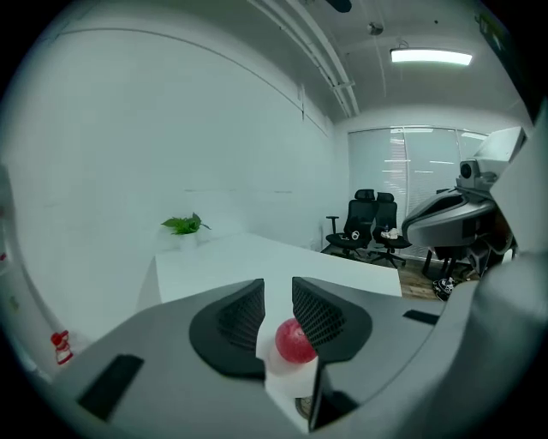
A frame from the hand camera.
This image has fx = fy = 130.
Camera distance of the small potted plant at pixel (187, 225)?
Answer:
0.55 meters
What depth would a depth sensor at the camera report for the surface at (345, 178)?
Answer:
2.19 meters
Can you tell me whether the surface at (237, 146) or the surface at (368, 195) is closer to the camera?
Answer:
the surface at (237, 146)
